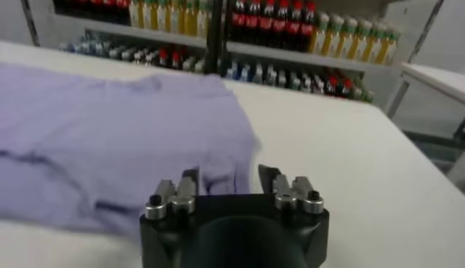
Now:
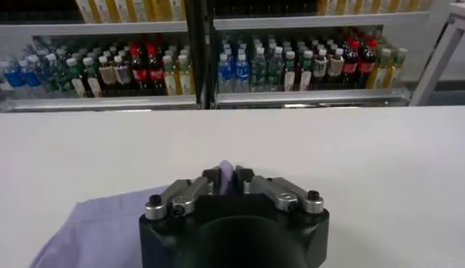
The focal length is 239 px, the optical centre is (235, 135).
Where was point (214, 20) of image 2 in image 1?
[227, 43]
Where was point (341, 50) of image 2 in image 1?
[322, 84]
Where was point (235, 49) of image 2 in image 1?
[240, 68]
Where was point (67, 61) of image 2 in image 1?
[110, 52]
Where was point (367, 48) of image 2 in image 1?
[343, 86]
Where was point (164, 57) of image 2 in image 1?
[184, 63]
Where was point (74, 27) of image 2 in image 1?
[120, 28]
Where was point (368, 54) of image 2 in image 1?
[344, 91]
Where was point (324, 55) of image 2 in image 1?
[308, 85]
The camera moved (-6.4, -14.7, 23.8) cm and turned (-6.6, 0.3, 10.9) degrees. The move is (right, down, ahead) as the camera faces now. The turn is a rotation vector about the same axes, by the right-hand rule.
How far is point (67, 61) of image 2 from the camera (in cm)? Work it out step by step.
Match in image 1: (110, 52)
Lens distortion: small
Without the rotation = (110, 52) rotated by (6.6, -0.3, -10.9) degrees = (86, 47)
Disparity in x = 86 − 67 = 19 px
Pixels from centre = 86 − 235 = -149 px
Depth = (focal length × move right − pixels from centre × move ahead) / disparity = (239 × (-6.4) − (-149) × 23.8) / 19 = (-1529.6 − (-3546.2)) / 19 = 2016.6 / 19 = 106.1 cm
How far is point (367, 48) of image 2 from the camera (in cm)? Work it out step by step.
Match in image 1: (343, 86)
Lens distortion: small
Without the rotation = (343, 86) rotated by (6.6, -0.3, -10.9) degrees = (331, 36)
Disparity in x = 331 − 367 = -36 px
Pixels from centre = 331 − 235 = 96 px
Depth = (focal length × move right − pixels from centre × move ahead) / disparity = (239 × (-6.4) − 96 × 23.8) / (-36) = (-1529.6 − 2284.8) / (-36) = -3814.4 / (-36) = 106.0 cm
